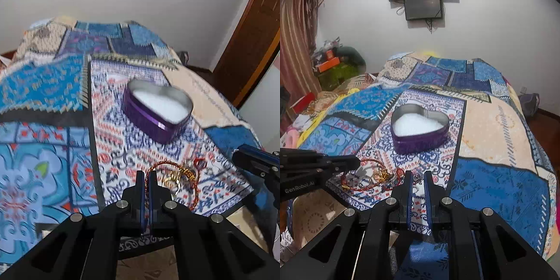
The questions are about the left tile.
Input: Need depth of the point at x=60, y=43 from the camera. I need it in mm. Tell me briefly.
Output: I'd say 415 millimetres.
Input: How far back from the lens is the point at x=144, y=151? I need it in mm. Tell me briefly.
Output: It's 164 millimetres away.
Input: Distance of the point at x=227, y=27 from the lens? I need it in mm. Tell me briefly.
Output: Estimated at 1300 millimetres.
